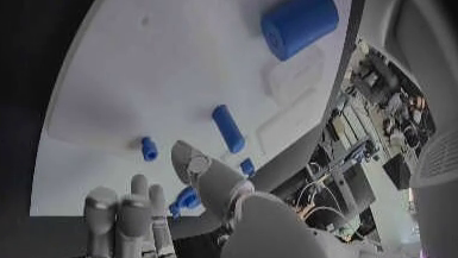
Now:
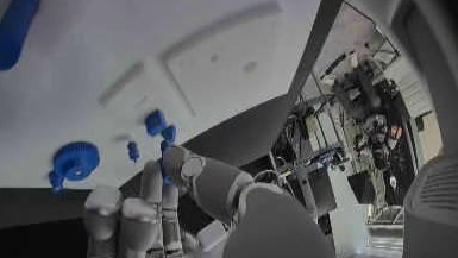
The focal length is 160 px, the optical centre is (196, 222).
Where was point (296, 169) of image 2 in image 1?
[332, 171]
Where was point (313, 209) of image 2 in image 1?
[353, 207]
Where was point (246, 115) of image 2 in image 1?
[293, 145]
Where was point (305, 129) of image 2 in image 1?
[333, 130]
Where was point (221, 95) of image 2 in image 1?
[281, 139]
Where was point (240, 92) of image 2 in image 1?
[291, 133]
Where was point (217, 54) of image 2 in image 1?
[283, 120]
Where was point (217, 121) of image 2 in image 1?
[275, 154]
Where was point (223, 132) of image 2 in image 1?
[277, 160]
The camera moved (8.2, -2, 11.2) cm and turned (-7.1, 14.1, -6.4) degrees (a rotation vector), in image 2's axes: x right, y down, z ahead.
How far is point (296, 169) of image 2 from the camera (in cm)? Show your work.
Match in image 1: (332, 171)
Lens distortion: too large to triangulate
Depth ≈ 104.7 cm
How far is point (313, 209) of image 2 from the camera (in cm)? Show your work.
Match in image 1: (353, 207)
Lens distortion: too large to triangulate
Depth ≈ 102.6 cm
